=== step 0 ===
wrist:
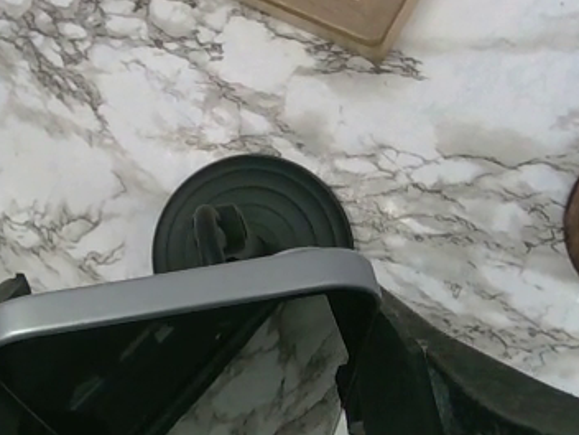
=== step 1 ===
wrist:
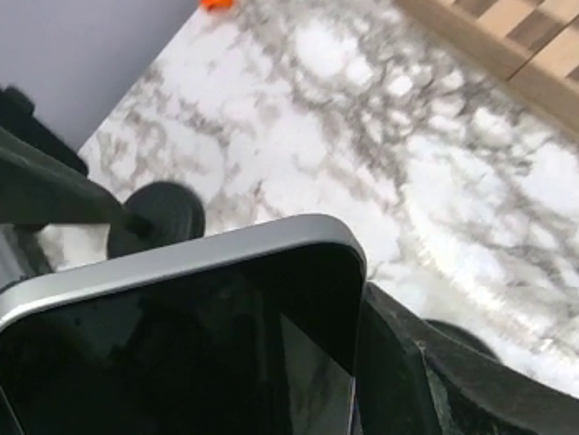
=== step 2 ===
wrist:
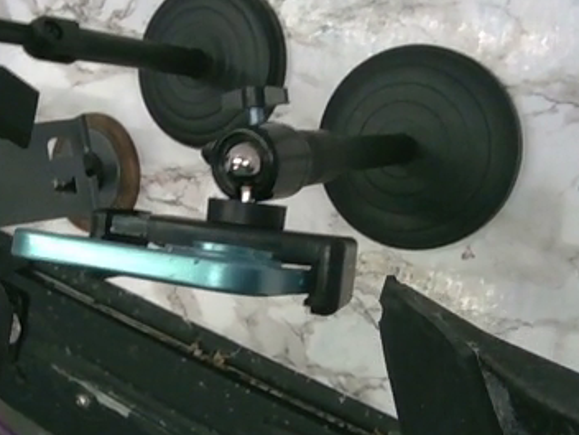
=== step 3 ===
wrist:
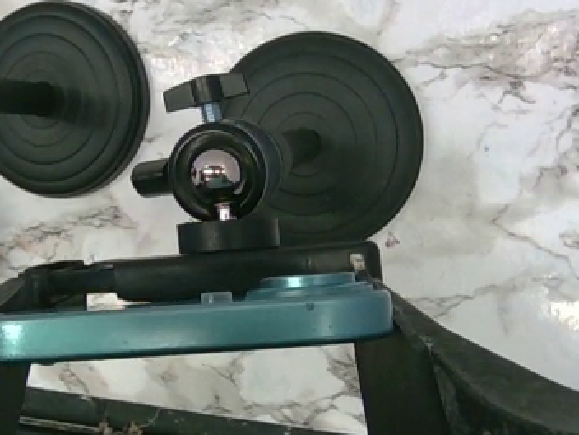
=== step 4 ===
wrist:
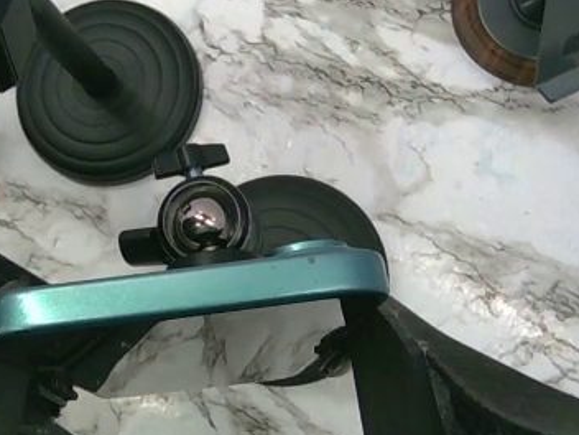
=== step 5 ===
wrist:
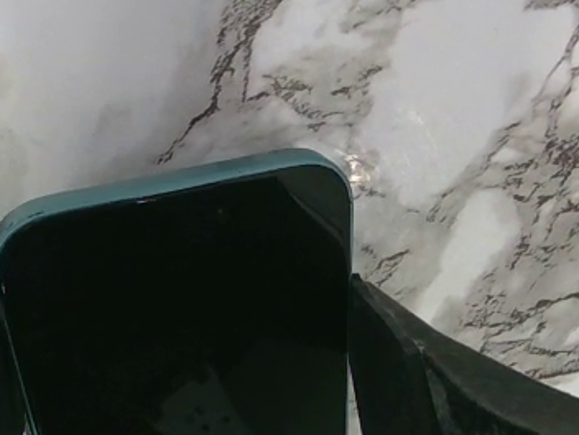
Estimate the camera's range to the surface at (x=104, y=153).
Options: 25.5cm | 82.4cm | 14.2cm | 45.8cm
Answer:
14.2cm
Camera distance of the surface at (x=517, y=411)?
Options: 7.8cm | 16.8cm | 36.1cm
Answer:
7.8cm
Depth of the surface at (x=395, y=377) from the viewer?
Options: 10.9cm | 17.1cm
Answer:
10.9cm
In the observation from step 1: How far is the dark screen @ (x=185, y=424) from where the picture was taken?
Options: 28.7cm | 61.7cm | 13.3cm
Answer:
13.3cm
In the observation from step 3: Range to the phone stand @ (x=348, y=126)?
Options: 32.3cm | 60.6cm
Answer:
32.3cm
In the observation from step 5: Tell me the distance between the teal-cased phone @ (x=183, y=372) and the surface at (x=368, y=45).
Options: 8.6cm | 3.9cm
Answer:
8.6cm
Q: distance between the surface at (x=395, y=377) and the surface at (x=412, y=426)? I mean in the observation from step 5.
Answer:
1.0cm
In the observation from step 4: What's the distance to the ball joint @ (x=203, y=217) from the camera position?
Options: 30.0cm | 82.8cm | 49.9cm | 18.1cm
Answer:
18.1cm
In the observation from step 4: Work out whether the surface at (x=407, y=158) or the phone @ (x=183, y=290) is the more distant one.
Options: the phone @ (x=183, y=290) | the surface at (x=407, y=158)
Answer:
the surface at (x=407, y=158)
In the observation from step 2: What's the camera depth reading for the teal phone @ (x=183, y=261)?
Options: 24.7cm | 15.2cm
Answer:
15.2cm
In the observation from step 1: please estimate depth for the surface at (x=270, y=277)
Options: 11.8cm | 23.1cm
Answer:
11.8cm
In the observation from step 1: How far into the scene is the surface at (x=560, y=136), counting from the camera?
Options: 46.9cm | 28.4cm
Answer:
46.9cm
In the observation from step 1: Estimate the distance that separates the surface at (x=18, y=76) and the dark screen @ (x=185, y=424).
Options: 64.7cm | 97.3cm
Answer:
64.7cm
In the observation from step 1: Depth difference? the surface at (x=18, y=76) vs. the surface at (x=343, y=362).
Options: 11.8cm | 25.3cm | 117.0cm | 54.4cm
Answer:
54.4cm
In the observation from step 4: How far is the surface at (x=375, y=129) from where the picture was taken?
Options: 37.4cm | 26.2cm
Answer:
37.4cm
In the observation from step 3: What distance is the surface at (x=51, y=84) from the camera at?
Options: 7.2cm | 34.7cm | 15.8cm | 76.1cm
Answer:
34.7cm
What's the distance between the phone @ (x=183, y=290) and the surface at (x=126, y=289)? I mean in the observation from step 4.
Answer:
0.9cm
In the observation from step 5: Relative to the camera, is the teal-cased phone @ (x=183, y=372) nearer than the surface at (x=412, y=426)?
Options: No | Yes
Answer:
No
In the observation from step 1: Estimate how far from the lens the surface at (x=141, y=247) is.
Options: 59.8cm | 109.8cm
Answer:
59.8cm
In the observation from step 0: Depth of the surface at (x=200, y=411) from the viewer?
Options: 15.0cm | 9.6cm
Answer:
15.0cm
